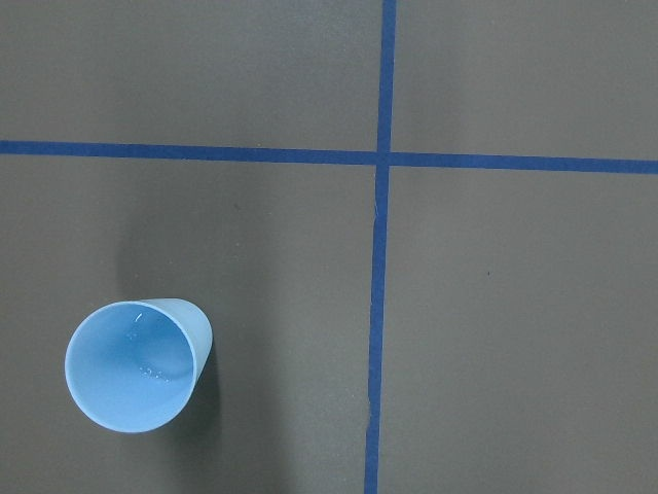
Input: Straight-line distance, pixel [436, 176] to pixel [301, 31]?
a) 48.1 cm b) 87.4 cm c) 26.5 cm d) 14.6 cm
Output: d
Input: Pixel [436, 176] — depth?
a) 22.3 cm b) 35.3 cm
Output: b
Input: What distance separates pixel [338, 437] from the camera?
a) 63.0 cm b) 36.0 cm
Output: b
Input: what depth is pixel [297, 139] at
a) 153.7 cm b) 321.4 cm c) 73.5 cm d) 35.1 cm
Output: d
